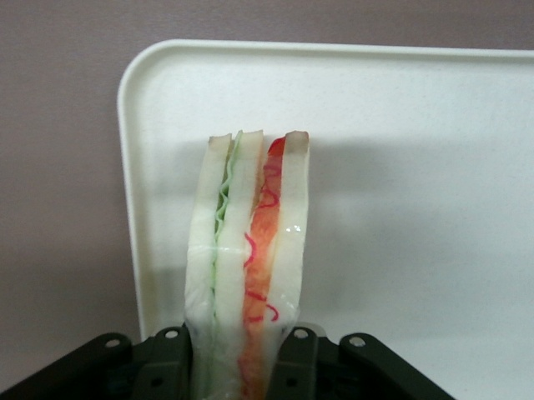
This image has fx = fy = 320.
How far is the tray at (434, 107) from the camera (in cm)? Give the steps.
True span ≈ 17.4 cm
Edges: (323, 327), (331, 45)
Span in the image = √((331 - 323)² + (327 - 45)²) = 282 px
Distance = focal length × true span / span in the image = 320 × 17.4 / 282 = 19.7 cm
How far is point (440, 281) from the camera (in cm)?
21.2
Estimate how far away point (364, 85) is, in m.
0.176
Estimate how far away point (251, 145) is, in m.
0.149
